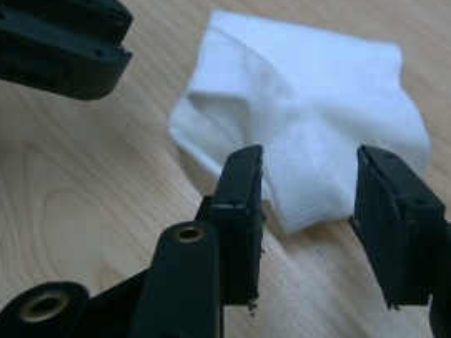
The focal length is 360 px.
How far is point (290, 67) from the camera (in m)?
0.138
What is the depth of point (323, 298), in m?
0.119
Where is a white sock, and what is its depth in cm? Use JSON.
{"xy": [295, 90], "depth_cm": 13.4}
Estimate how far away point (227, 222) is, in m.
0.072
